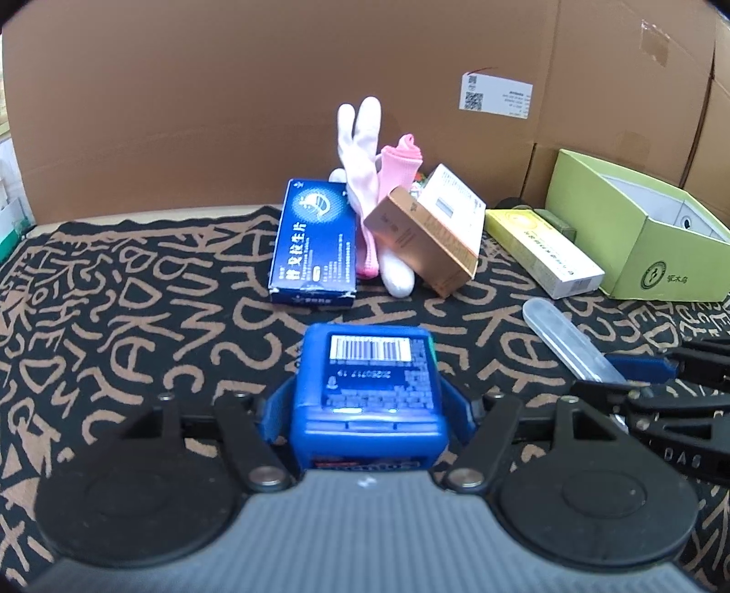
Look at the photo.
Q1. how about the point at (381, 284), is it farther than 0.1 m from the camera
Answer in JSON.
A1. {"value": true}

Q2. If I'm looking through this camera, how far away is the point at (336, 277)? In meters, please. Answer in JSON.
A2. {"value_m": 0.216}

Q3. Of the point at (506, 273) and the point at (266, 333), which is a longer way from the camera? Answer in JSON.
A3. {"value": "point at (506, 273)"}

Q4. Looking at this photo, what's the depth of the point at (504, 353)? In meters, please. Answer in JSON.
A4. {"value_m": 0.200}

